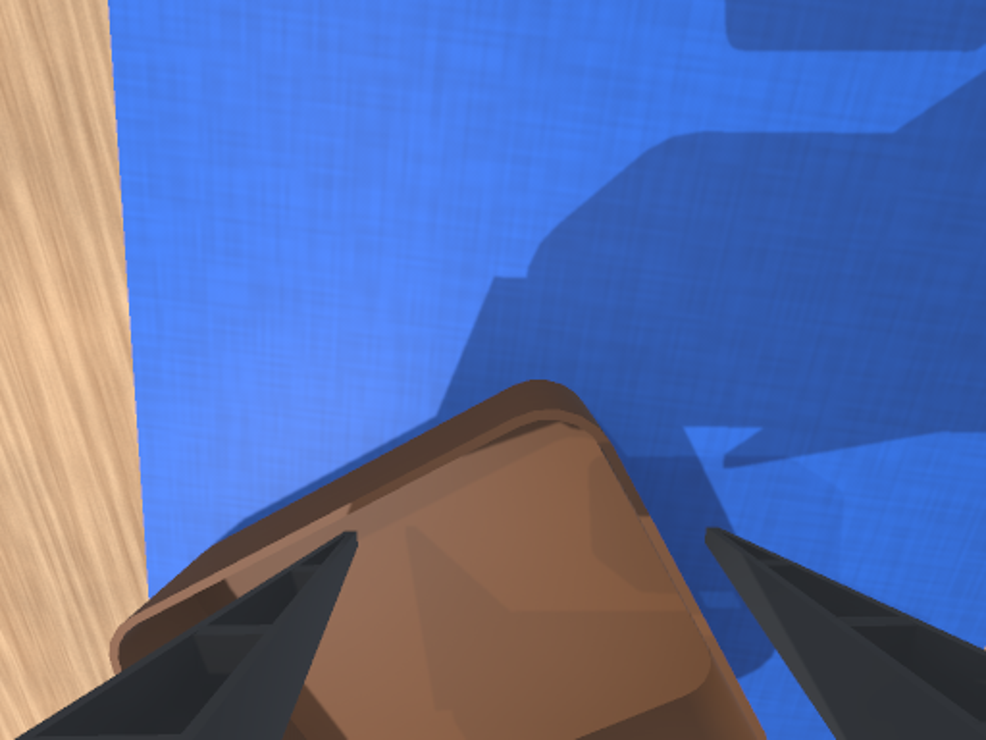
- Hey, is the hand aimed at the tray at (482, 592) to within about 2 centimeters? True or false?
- False.
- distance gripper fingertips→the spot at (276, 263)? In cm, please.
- Around 9.6 centimeters.
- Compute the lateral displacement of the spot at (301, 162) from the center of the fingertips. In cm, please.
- 5.8 centimeters left.
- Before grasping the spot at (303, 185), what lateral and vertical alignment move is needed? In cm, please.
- 5.8 centimeters left; 8.3 centimeters up.
